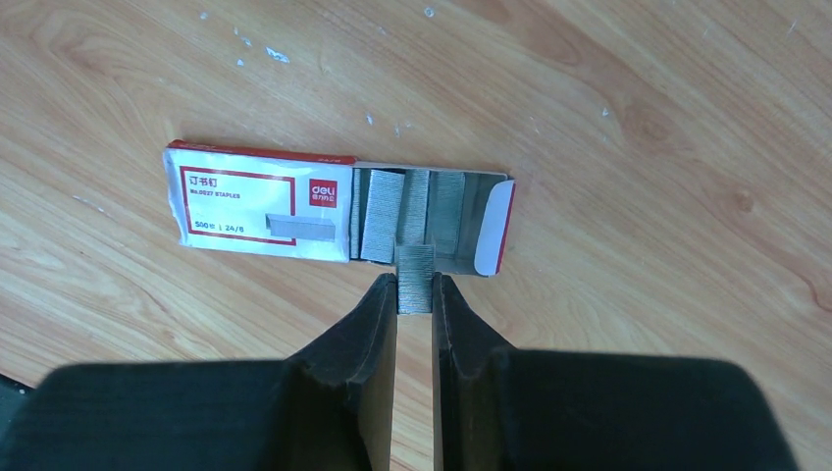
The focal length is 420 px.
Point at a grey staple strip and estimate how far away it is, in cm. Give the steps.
Location: (414, 255)
Endpoints: (415, 245), (415, 313)
Size in pixels = 313 - 245 = 68 px
Actual size ~ 2.3 cm
Distance = focal length * actual size / size in pixels = 420 * 2.3 / 68 = 14.2 cm
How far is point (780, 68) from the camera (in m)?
0.137
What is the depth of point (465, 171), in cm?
15.1
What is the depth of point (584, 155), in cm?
15.2
